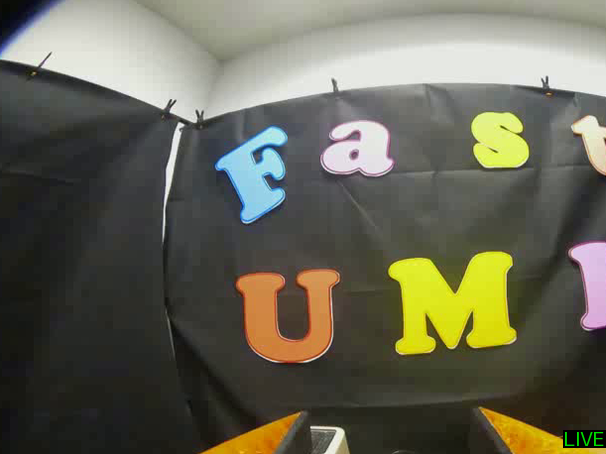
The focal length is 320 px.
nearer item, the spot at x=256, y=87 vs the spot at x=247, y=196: The spot at x=247, y=196.
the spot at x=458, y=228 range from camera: 80.2 cm.
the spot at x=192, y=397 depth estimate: 86.7 cm.
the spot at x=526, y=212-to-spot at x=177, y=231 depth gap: 30.3 cm.
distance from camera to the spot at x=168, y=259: 104.1 cm.
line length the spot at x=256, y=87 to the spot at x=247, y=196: 77.1 cm.
